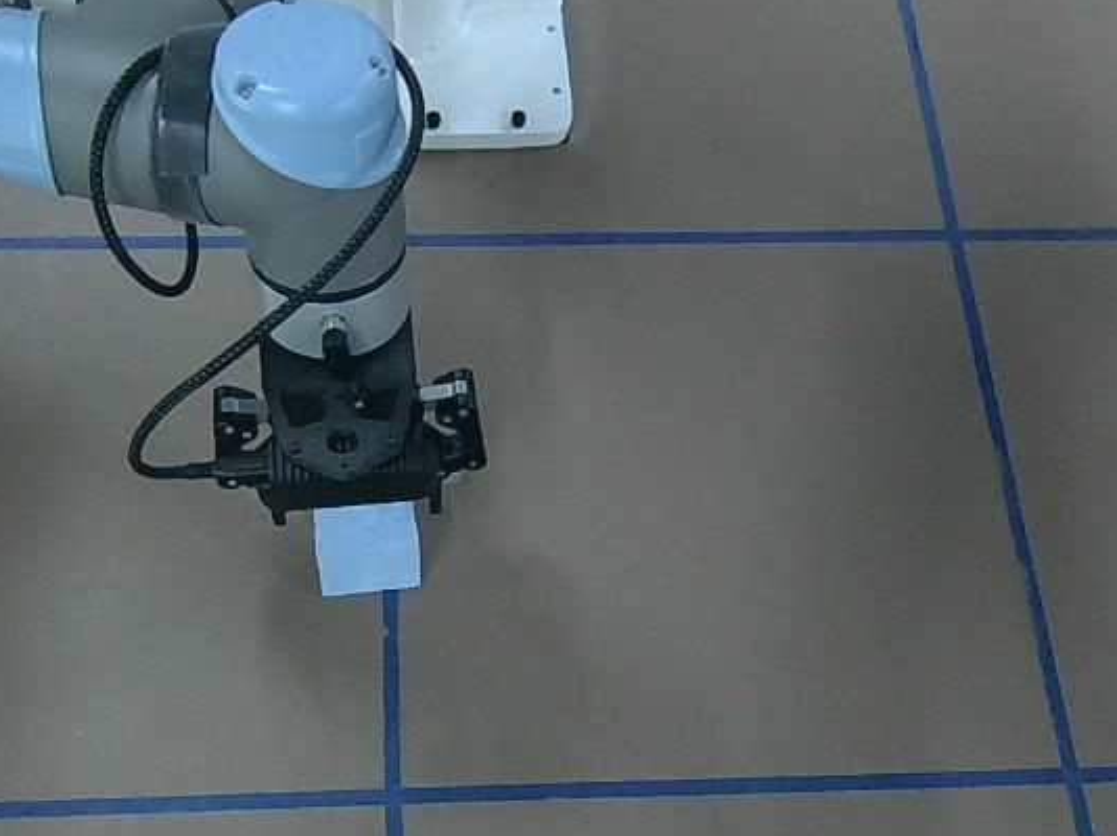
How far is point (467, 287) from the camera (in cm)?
97.9
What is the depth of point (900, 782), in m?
0.851
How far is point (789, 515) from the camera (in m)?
0.925
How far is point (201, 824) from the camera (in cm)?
81.7
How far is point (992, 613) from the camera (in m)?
0.898
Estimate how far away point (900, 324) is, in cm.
98.6
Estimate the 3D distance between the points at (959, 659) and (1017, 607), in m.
0.055
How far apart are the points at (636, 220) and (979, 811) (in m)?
0.466
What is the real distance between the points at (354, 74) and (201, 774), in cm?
41.9
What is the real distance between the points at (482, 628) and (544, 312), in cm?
23.8
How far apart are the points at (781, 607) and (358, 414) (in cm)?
32.7
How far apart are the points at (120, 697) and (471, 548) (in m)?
0.230
